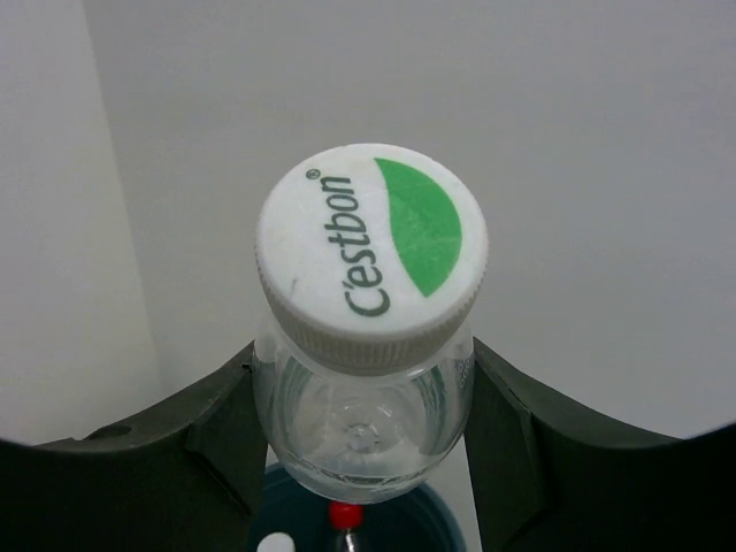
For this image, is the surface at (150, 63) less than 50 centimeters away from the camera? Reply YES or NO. NO.
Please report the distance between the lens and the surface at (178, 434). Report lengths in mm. 73 millimeters.
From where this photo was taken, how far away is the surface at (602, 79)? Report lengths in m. 0.336 meters.
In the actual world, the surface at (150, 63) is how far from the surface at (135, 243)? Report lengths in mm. 328 millimeters.
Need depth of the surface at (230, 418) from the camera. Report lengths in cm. 9.3 centimeters.
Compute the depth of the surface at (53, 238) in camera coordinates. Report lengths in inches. 29.8 inches.
